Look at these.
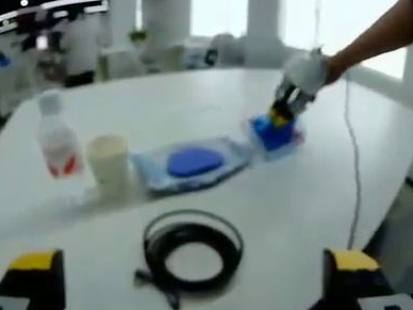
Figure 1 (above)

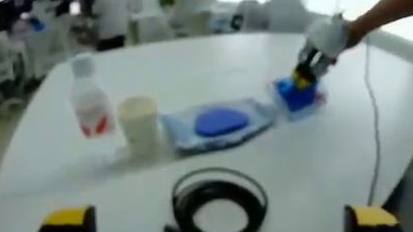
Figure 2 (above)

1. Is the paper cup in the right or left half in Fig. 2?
left
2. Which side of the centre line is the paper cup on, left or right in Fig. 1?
left
